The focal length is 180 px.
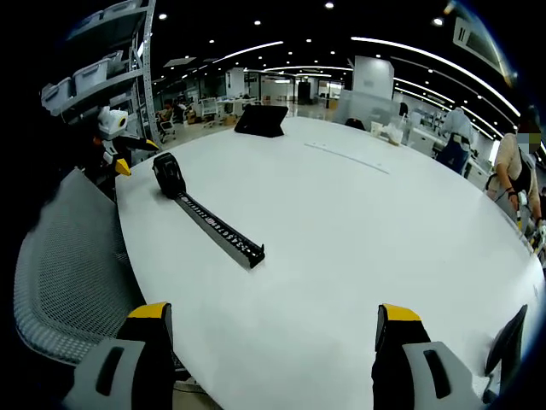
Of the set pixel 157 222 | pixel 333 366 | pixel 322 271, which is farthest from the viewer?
pixel 157 222

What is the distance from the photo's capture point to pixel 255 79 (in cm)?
486.0

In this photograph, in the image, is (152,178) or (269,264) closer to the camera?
(269,264)

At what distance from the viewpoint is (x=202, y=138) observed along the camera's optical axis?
655 mm

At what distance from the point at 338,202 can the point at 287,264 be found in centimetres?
16.4

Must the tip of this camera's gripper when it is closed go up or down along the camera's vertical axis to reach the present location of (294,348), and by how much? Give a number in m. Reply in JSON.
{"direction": "down", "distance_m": 0.065}

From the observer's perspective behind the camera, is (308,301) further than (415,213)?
No

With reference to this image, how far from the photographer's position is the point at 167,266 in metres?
0.207

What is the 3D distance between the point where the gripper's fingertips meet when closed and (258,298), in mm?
66

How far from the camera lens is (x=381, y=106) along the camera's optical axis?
866 millimetres

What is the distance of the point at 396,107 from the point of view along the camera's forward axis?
793 mm

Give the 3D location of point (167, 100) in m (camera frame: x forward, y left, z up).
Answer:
(4.227, 3.486, 3.787)

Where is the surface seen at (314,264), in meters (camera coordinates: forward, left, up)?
(0.217, -0.050, -0.060)

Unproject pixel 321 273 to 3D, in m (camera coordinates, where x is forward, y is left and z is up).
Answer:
(0.206, -0.056, -0.069)

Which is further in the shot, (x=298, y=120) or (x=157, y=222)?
(x=298, y=120)

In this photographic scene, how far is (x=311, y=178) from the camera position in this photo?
381mm

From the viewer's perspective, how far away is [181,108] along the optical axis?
3.949 meters

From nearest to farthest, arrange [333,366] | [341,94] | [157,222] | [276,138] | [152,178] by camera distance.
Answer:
[333,366] < [157,222] < [152,178] < [276,138] < [341,94]

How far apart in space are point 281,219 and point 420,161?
71.9 cm

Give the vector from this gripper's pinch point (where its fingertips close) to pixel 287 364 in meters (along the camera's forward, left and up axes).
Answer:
(0.002, -0.008, -0.076)

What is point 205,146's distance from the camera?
56.9 cm

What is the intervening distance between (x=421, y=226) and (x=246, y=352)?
35.3 cm

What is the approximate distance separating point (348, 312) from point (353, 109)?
130.3cm

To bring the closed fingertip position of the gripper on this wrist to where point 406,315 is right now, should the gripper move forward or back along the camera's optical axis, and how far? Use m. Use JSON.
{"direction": "back", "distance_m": 0.049}

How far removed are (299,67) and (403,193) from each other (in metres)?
6.479

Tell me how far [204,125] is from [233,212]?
4366 mm

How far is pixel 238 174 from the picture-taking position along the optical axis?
393 mm
